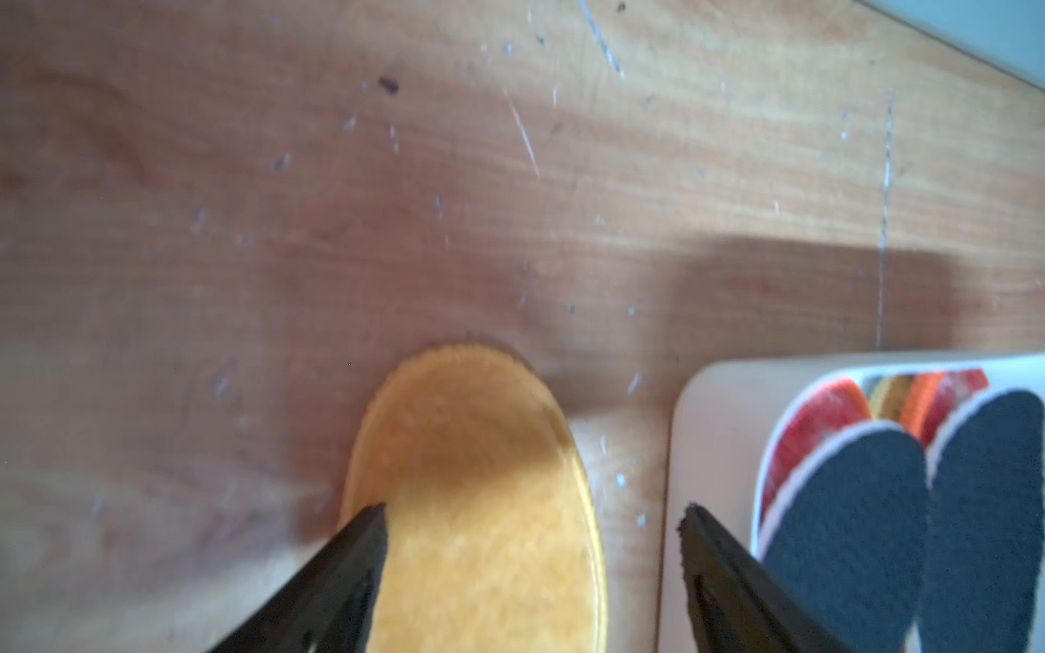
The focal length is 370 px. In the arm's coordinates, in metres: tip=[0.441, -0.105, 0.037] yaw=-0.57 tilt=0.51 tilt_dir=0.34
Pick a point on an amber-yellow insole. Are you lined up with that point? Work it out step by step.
Amber-yellow insole: at (466, 456)
Spot straight below the gripper: (518, 505)
Offset right in the picture ≈ -0.015 m
Offset up in the picture ≈ 0.014 m
Picture right, in the arm's axes = (cos(yaw), sin(yaw)) = (cos(-0.57), sin(-0.57)) = (0.842, -0.540)
Picture up, in the arm's axes = (-sin(yaw), cos(yaw)) = (0.540, 0.842)
Move = offset right · picture right + offset up · picture up = -0.015 · (0.842, -0.540) + 0.014 · (0.540, 0.842) = (-0.005, 0.020) m
New position = tip + move = (0.441, -0.105) + (-0.005, 0.020) = (0.436, -0.085) m
Distance to move = √((-0.005)² + 0.020²) = 0.021 m
Lined up (within 0.02 m)? 0.021 ≥ 0.02, so no
